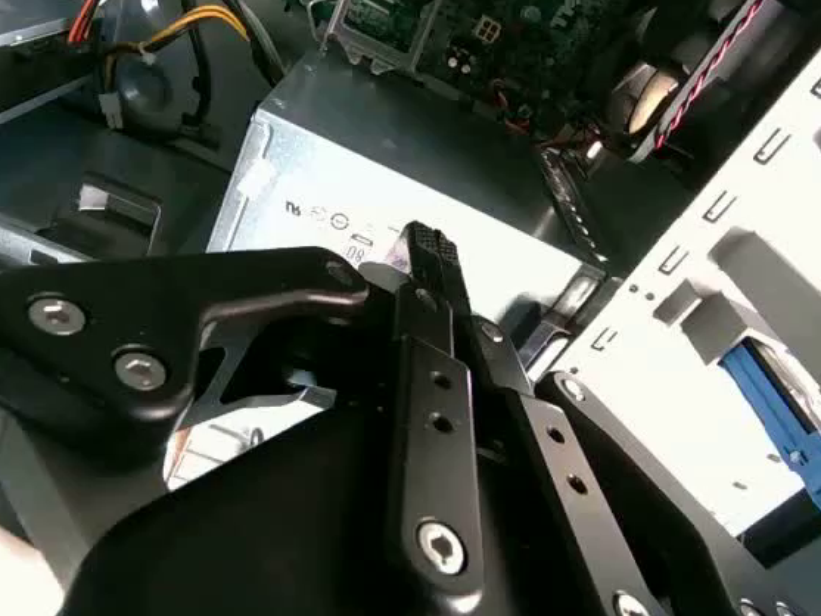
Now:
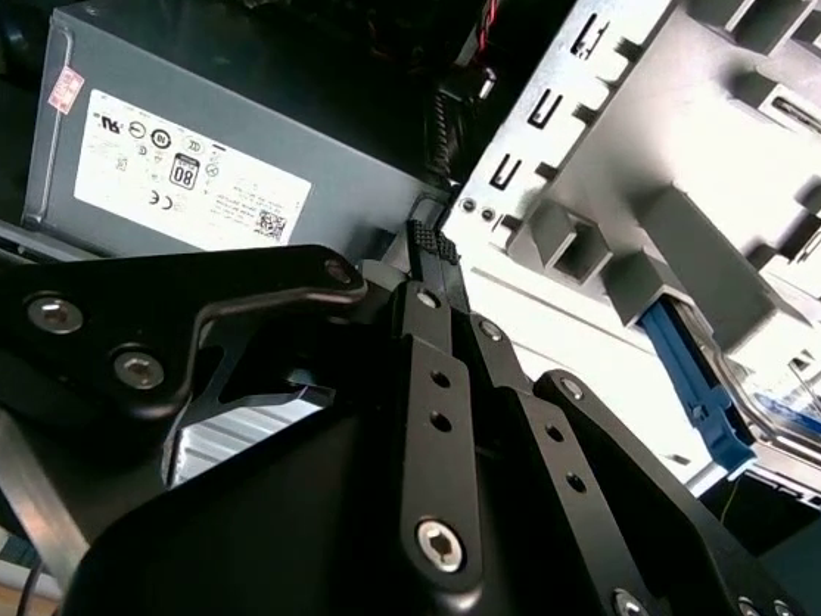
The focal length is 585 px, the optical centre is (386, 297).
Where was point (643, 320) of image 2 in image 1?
[725, 361]
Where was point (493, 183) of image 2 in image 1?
[660, 269]
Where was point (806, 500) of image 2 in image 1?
out of view
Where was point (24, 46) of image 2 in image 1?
[140, 102]
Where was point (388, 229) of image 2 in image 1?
[542, 302]
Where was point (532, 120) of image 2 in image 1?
[706, 216]
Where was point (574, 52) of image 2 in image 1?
[756, 159]
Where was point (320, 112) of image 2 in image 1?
[481, 193]
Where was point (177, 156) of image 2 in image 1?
[352, 237]
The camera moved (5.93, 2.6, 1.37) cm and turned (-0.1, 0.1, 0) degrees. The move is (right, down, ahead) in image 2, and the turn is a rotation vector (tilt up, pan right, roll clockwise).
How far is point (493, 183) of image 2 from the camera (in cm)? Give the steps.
Same point in image 1: (660, 269)
Lens distortion: small
Without the rotation = (660, 269) rotated by (0.1, -0.1, 0) degrees = (659, 268)
Disparity in x = 659 - 493 = 166 px
Pixels from centre = 659 - 386 = 273 px
Depth = (focal length * move right - pixels from centre * move ahead) / disparity = (585 * 5.93 - 273 * 1.37) / 166 = (3469.05 - 374.01) / 166 = 3095.04 / 166 = 18.6 cm
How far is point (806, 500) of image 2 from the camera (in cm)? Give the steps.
Same point in image 1: out of view, so can't triangulate
Depth: about 28.5 cm
